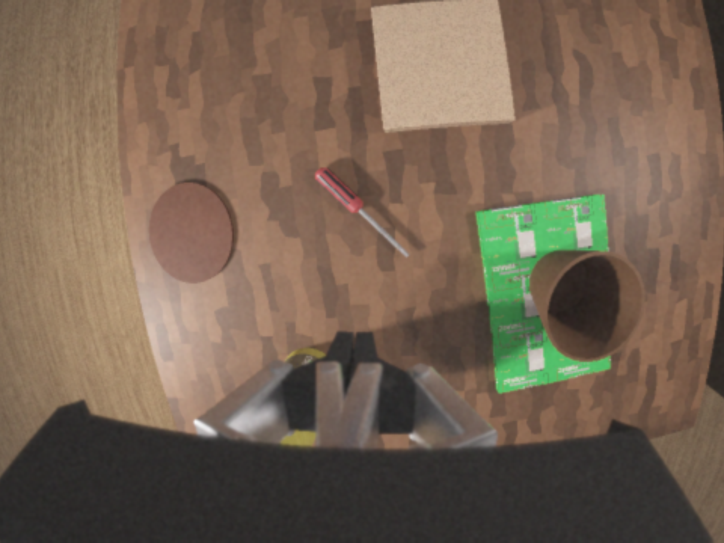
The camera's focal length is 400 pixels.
How far apart are the book at (x=510, y=275) and the screwdriver at (x=350, y=201) in real space, point to point?
Answer: About 6.2 inches apart.
What's the distance between the box at (x=442, y=65) and the coaster at (x=190, y=233)?
Answer: My estimate is 11.3 inches.
How far away does the book at (x=510, y=275) sit from the point where this was shot?
Answer: It's 13.6 inches away.
Any idea how far the cup at (x=587, y=302) is from the point at (x=454, y=394)?
Answer: Somewhere around 11.5 inches.
